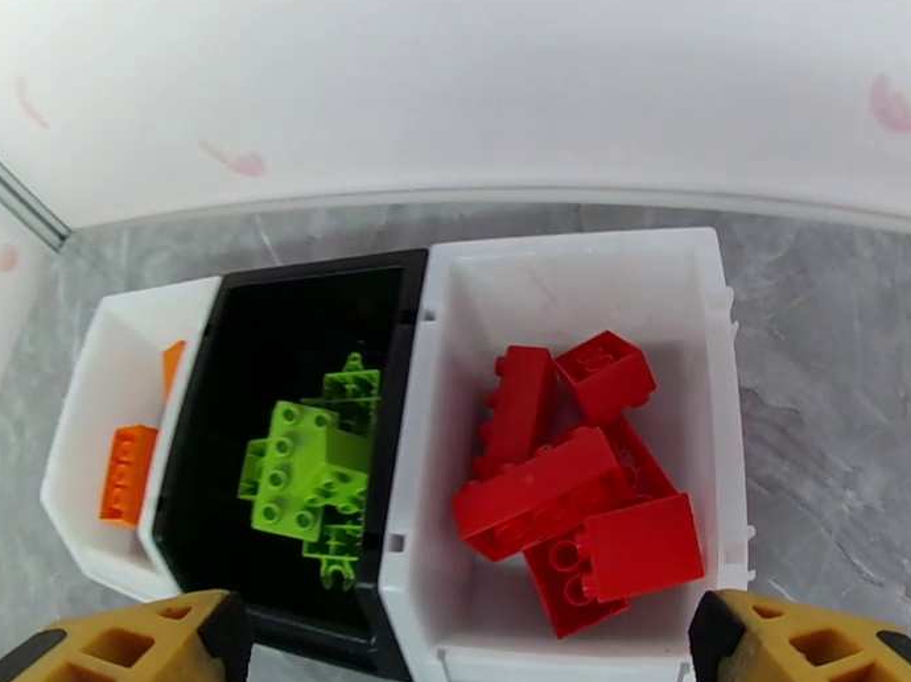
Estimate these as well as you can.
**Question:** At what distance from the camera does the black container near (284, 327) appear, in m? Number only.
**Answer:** 0.287

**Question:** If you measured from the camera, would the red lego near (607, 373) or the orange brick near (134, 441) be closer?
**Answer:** red lego

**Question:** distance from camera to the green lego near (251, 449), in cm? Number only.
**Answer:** 27.1

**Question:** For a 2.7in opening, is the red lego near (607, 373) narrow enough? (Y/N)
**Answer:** Y

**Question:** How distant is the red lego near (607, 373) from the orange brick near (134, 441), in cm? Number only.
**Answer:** 28.7

